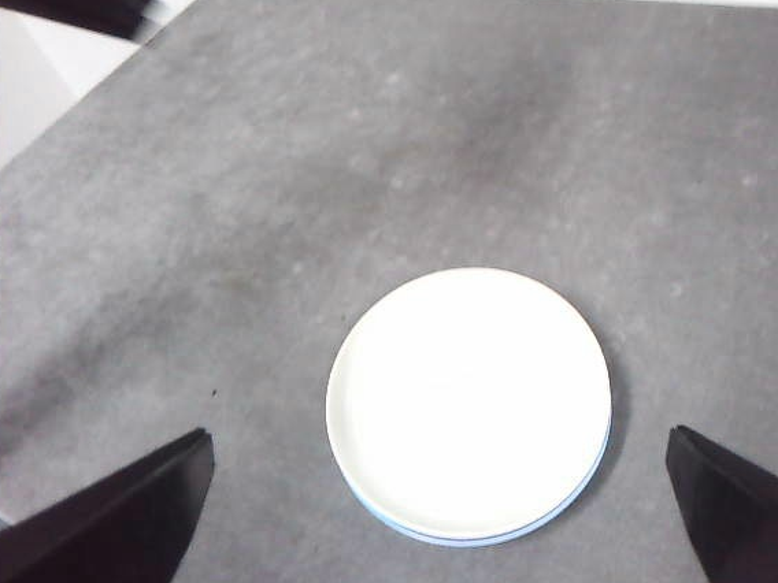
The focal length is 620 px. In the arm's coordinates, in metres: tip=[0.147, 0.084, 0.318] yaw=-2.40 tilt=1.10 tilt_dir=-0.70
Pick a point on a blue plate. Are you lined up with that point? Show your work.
Blue plate: pixel (571, 498)
Where the gripper would land if lowered straight down: below the image
Gap right in the image ≈ 0.021 m
Gap up in the image ≈ 0.106 m
Image right, in the arm's axes = (cos(yaw), sin(yaw)) = (cos(-2.40), sin(-2.40)) = (-0.737, -0.675)
Image up, in the arm's axes = (-sin(yaw), cos(yaw)) = (0.675, -0.737)
Move = gap right × image right + gap up × image up = 0.021 × (-0.737, -0.675) + 0.106 × (0.675, -0.737) = (0.056, -0.092) m
New position = tip + move = (0.147, 0.084) + (0.056, -0.092) = (0.203, -0.008) m
Distance to move = √(0.056² + (-0.092)²) = 0.108 m
Lined up (within 0.02 m)? 0.108 ≥ 0.02, so no
